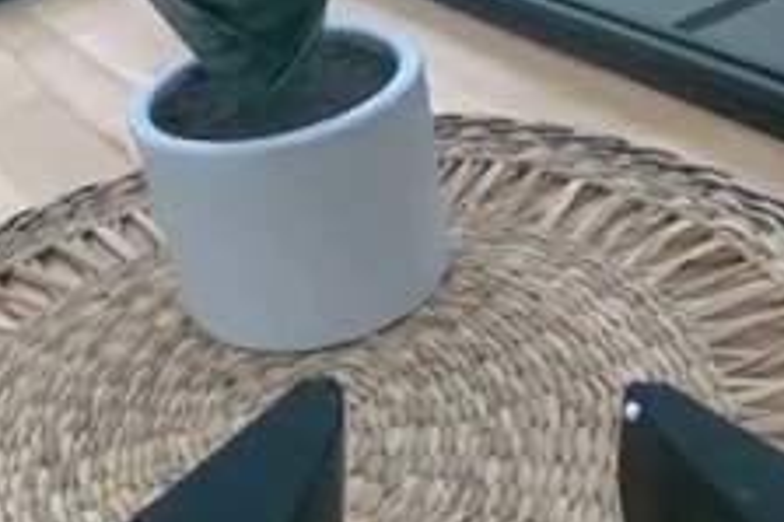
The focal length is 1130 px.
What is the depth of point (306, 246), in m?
0.35
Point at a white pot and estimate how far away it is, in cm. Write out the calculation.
Location: (302, 215)
Endpoints: (162, 228), (434, 163)
Apparent size = √((434 - 162)² + (228 - 163)²) = 280 px
Actual size ≈ 9.0 cm
Depth = focal length × actual size / apparent size = 1130 × 9.0 / 280 = 36.3 cm
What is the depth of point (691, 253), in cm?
37.5
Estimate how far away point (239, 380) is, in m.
0.36
